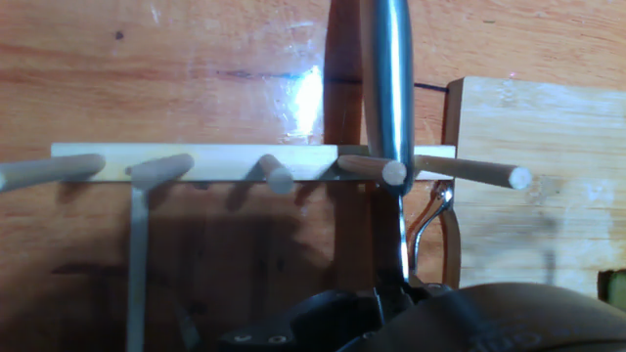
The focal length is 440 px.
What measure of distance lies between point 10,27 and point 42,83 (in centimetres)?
3.2

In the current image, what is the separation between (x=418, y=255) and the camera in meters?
0.27

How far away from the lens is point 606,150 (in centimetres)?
27.5

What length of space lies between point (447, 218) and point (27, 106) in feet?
0.79

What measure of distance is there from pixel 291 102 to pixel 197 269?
4.32 inches

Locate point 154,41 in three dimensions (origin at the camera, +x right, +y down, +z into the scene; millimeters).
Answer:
(-89, -73, 239)

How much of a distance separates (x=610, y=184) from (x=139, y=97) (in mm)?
286

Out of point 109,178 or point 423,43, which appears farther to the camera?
point 423,43

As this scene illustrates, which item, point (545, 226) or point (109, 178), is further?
point (545, 226)

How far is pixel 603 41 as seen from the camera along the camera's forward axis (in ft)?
0.94

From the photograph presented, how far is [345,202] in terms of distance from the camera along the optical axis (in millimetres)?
264

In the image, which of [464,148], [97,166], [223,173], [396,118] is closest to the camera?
[396,118]

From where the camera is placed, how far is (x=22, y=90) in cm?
22.9

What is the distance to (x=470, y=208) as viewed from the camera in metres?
0.26

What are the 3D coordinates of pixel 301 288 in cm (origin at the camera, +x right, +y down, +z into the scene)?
(-1.0, 6.6, 26.2)

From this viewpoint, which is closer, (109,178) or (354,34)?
(109,178)

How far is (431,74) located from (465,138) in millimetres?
44

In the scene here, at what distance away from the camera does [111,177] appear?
8.87 inches

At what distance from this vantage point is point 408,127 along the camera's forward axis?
0.19 metres

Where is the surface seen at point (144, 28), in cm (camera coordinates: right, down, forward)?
(-9.3, -8.0, 23.7)

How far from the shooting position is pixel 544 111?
0.872 ft

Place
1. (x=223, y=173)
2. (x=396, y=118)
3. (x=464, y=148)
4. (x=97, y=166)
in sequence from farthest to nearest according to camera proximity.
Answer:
1. (x=464, y=148)
2. (x=223, y=173)
3. (x=97, y=166)
4. (x=396, y=118)

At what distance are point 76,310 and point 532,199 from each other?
0.27 meters
